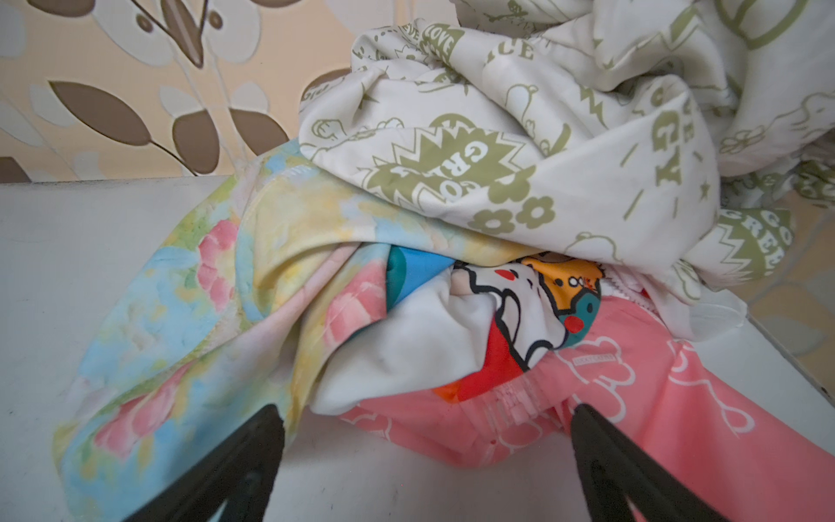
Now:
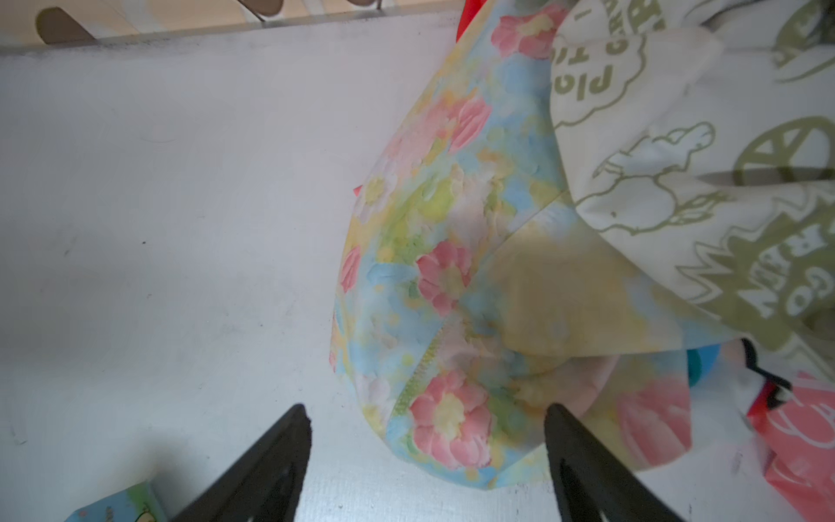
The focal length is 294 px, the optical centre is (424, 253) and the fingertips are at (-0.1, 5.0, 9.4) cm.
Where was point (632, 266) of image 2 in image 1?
[348, 193]
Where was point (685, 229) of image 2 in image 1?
[359, 143]
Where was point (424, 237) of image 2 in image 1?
[207, 218]
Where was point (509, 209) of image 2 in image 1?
[267, 172]
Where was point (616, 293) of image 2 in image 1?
[329, 206]
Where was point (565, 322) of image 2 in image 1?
[287, 234]
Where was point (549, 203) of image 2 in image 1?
[297, 165]
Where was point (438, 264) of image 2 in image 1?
[217, 243]
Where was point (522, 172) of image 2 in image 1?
[284, 153]
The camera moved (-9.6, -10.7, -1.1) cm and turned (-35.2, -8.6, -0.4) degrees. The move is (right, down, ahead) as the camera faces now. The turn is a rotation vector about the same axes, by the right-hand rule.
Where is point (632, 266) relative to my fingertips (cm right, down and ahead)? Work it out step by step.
In image 1: (348, 193)
Lens distortion: small
Without the rotation = (348, 193) rotated by (35.2, 8.6, 0.4) degrees = (375, -53)
Parallax in y = -53 - 266 = -319 px
Pixels from centre = -53 - 253 = -306 px
Depth = (focal length * move down - pixels from centre * move ahead) / parallax = (294 * (-10.7) - (-306) * (-1.1)) / (-319) = (-3145.8 - 336.6) / (-319) = -3482.4 / (-319) = 10.9 cm
Right of the camera = (x - centre x) * depth / focal length = (632 - 424) * 10.9 / 294 = 7.7 cm
Down from the camera = (y - centre y) * depth / focal length = (266 - 253) * 10.9 / 294 = 0.5 cm
From the fingertips = (right, down, depth) - fingertips = (7.7, 0.5, 10.9) - (-0.1, 5.0, 9.4) = (7.8, -4.5, 1.5) cm
Would the fingertips close on that exact spot? no
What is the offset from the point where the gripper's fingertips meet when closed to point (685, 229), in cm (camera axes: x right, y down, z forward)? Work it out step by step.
In image 1: (359, 143)
Lens distortion: small
Without the rotation = (359, 143) rotated by (35.2, 8.6, 0.4) degrees = (381, -168)
Parallax in y = -168 - 229 = -397 px
Pixels from centre = -168 - 253 = -421 px
Depth = (focal length * move down - pixels from centre * move ahead) / parallax = (294 * (-10.7) - (-421) * (-1.1)) / (-397) = (-3145.8 - 463.1) / (-397) = -3608.9 / (-397) = 9.1 cm
Right of the camera = (x - centre x) * depth / focal length = (685 - 424) * 9.1 / 294 = 8.1 cm
Down from the camera = (y - centre y) * depth / focal length = (229 - 253) * 9.1 / 294 = -0.7 cm
From the fingertips = (right, down, depth) - fingertips = (8.1, -0.7, 9.1) - (-0.1, 5.0, 9.4) = (8.2, -5.7, -0.3) cm
Would the fingertips close on that exact spot? no
